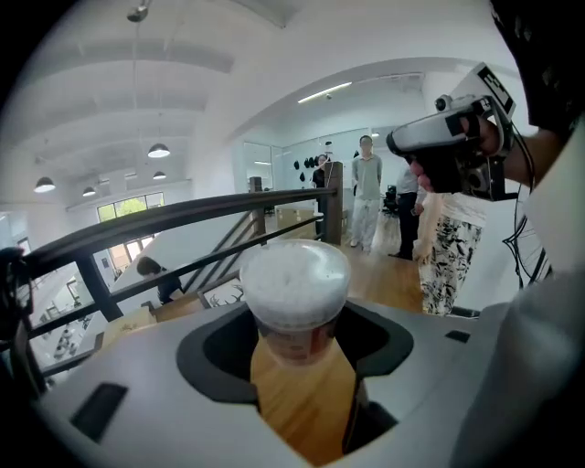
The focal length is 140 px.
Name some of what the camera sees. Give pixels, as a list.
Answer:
- cotton swab container (294,295)

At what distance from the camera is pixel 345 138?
107.33 inches

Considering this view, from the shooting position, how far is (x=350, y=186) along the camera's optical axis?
3.009 meters

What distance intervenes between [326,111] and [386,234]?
10.733ft

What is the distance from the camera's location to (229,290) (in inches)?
15.58

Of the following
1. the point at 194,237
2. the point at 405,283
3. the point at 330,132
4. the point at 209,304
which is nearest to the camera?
the point at 209,304

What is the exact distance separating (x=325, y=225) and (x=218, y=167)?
3090 millimetres

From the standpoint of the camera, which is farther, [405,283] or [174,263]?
[174,263]

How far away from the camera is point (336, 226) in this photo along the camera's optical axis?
4.702 feet

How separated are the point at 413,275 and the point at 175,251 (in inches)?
88.04

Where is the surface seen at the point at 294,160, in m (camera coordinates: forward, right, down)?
(3.708, -0.001, -2.090)

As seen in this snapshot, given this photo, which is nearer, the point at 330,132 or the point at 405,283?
the point at 405,283

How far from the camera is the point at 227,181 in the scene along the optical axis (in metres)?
2.859

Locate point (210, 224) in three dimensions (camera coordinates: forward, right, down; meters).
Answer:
(1.795, -1.200, -0.122)

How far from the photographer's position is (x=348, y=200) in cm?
314.2

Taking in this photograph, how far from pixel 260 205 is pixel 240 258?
1.710m

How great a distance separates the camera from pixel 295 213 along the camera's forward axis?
11.943 feet

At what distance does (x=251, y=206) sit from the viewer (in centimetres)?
61.4
